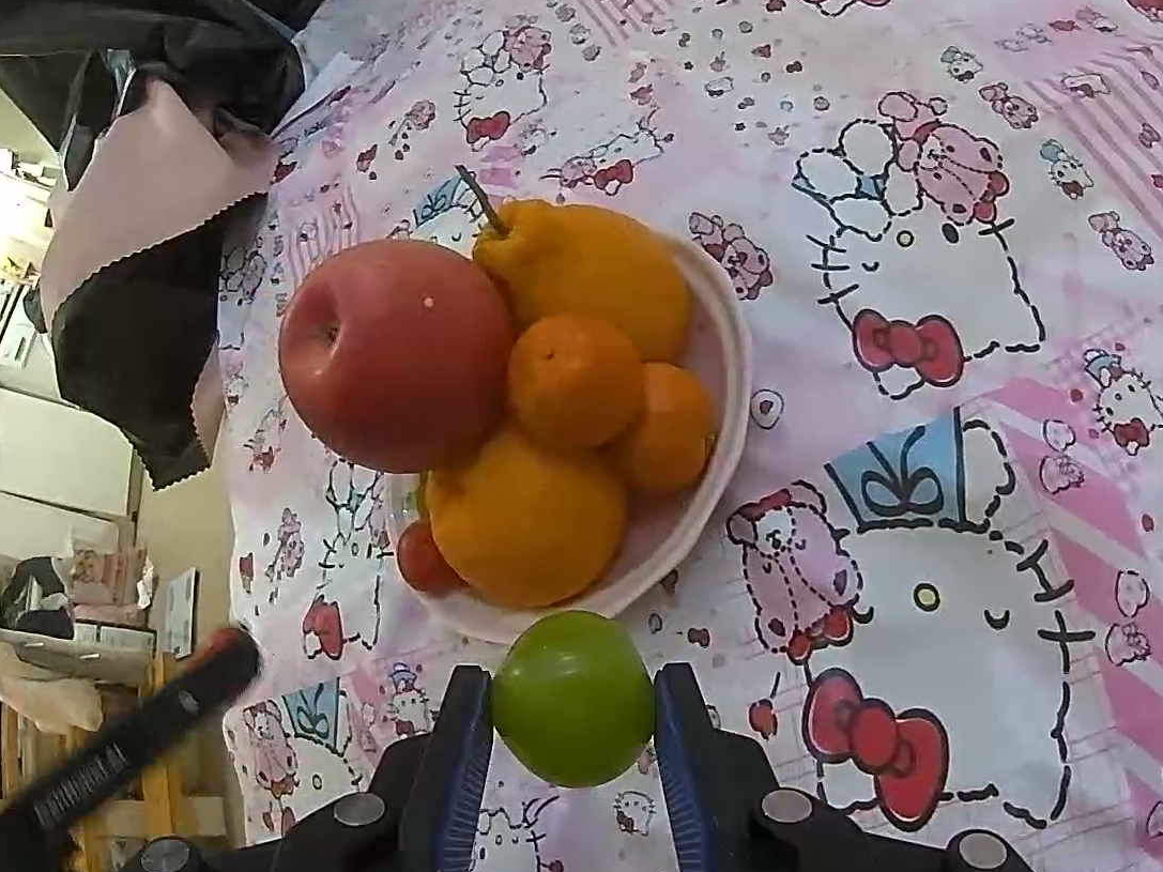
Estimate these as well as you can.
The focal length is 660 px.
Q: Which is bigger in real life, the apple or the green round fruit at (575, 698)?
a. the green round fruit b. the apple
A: b. the apple
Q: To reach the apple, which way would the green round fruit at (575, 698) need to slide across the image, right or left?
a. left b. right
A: a. left
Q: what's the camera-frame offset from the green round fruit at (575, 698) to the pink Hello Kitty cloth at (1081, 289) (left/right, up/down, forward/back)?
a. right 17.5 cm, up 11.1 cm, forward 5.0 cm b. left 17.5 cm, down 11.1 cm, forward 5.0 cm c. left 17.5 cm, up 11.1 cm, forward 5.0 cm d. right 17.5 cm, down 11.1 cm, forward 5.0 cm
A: a. right 17.5 cm, up 11.1 cm, forward 5.0 cm
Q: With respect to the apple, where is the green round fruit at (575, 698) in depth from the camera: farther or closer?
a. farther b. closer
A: b. closer
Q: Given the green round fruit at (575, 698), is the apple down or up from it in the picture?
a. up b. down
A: a. up
